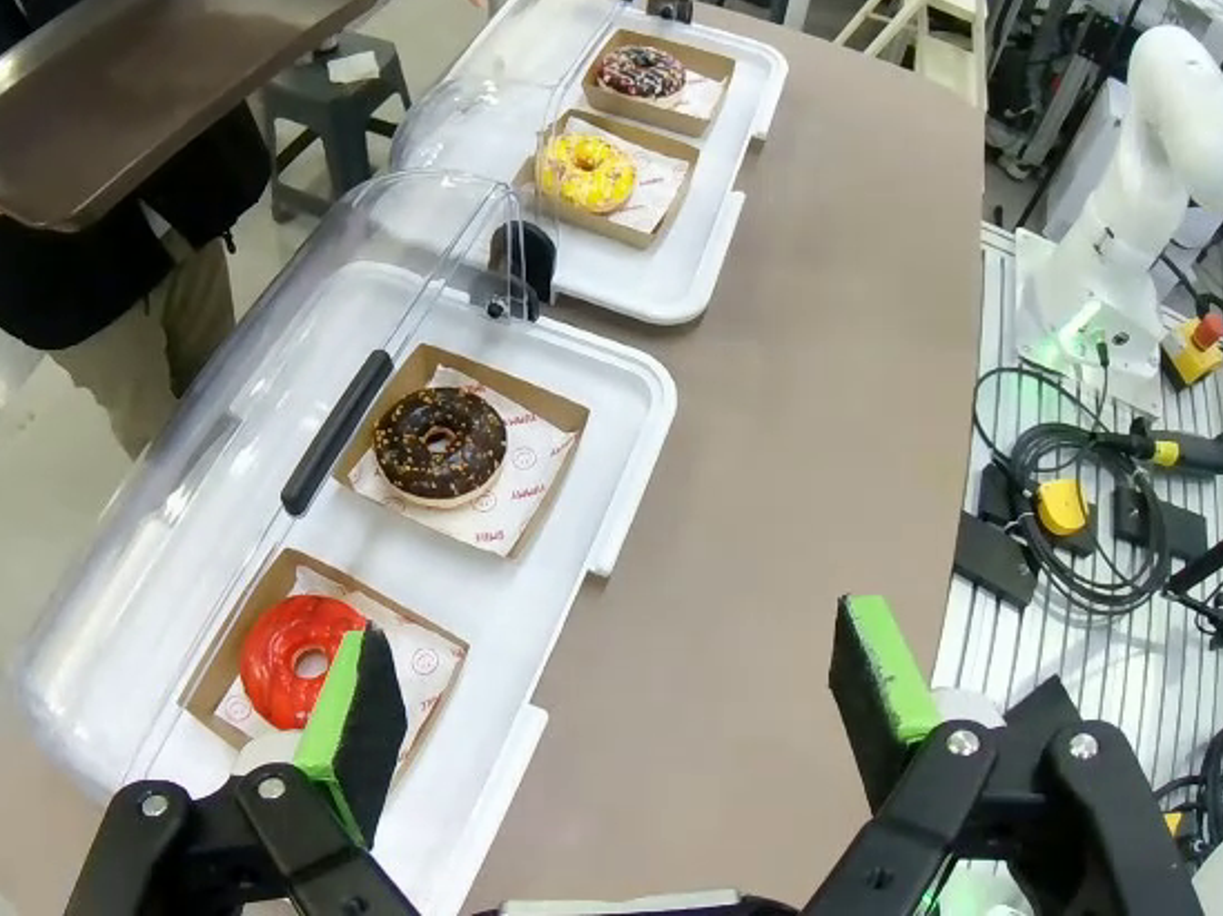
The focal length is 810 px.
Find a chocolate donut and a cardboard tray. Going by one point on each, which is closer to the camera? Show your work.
Chocolate donut: pixel (442, 442), depth ≈ 56.8 cm
Cardboard tray: pixel (705, 63), depth ≈ 85.3 cm
Compare the depths: 56.8 < 85.3
Closer to the camera: chocolate donut
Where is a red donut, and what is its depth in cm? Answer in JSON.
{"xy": [304, 625], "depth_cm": 48.3}
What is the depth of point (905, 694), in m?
0.101
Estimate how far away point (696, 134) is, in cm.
77.9
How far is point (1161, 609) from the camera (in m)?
0.671
